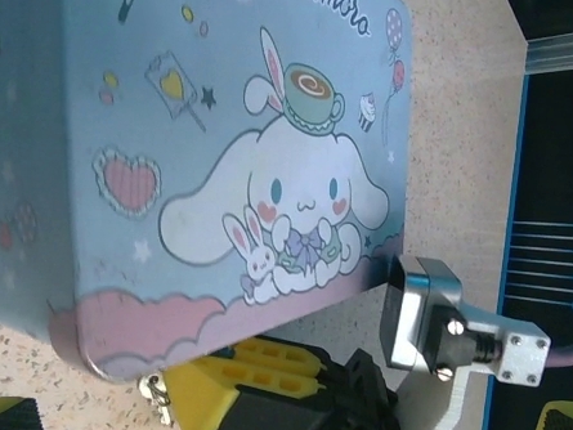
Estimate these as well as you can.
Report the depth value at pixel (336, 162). Approximately 0.192m.
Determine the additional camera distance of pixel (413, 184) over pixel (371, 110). Approximately 0.228m.
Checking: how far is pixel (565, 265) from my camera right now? Approximately 0.703m.
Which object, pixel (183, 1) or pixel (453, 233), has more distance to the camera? Pixel (453, 233).
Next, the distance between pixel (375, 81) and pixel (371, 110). Approximately 0.012m.
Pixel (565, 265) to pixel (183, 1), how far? Approximately 0.719m.
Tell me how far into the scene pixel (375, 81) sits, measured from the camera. Approximately 0.212m.
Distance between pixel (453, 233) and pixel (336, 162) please Approximately 0.370m.
